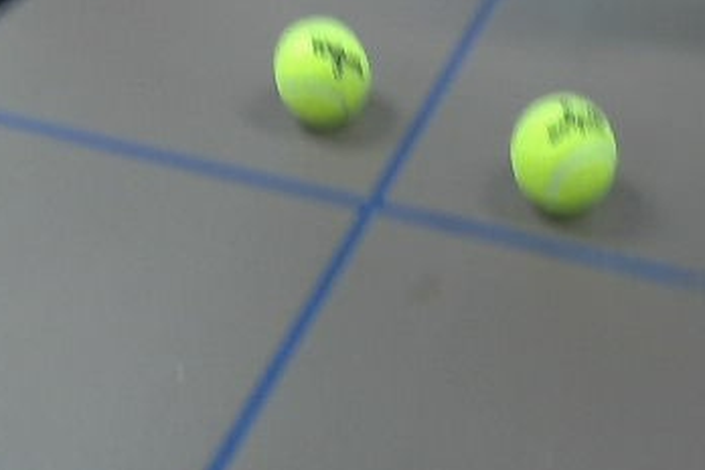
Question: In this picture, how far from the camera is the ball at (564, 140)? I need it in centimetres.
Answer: 60.8 centimetres.

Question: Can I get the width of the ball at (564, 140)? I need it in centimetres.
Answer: 7.0 centimetres.

